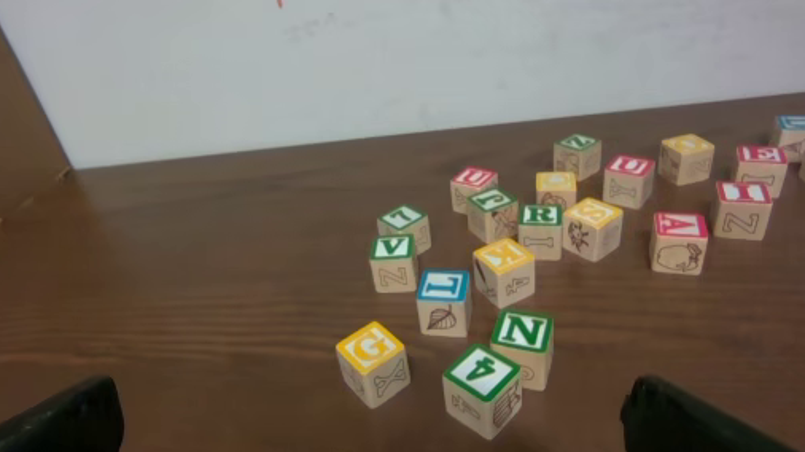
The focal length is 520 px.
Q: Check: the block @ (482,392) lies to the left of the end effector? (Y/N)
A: N
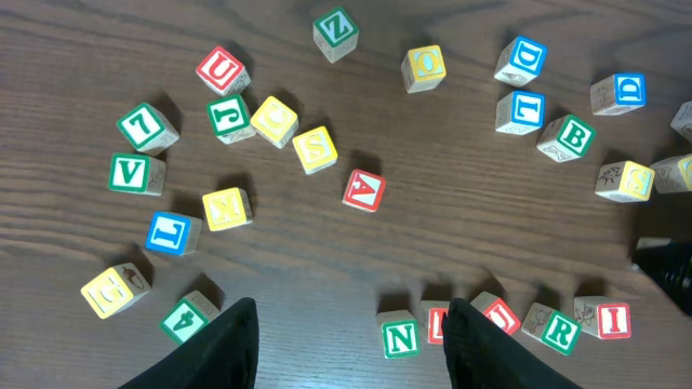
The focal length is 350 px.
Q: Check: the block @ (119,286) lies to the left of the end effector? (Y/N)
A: Y
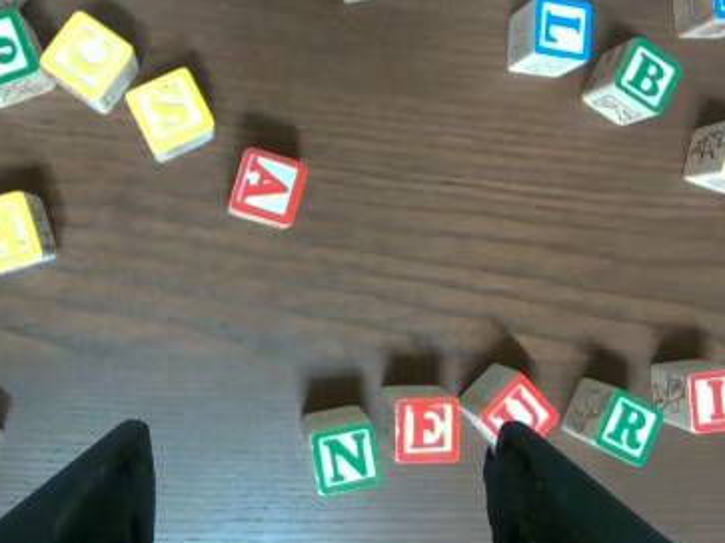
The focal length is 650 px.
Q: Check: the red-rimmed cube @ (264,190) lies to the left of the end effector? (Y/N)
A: Y
